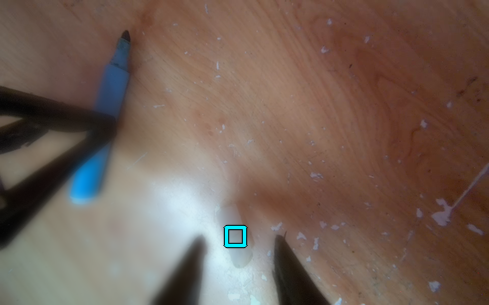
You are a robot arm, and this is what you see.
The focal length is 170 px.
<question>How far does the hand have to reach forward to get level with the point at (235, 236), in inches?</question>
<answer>0.9</answer>
